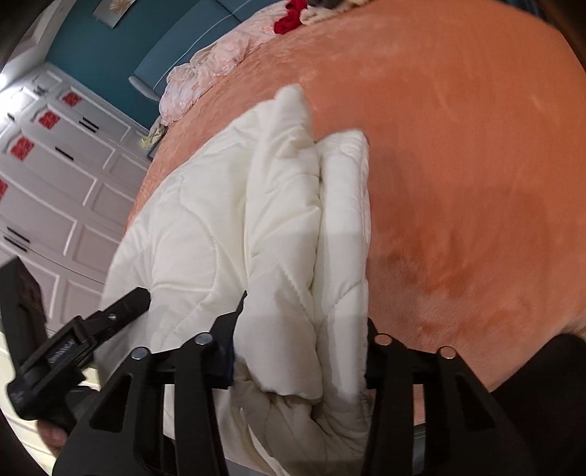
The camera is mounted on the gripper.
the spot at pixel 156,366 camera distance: 60 mm.
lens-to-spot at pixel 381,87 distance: 239 mm.
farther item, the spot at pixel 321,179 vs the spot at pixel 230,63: The spot at pixel 230,63.
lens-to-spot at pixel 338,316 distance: 84 mm.
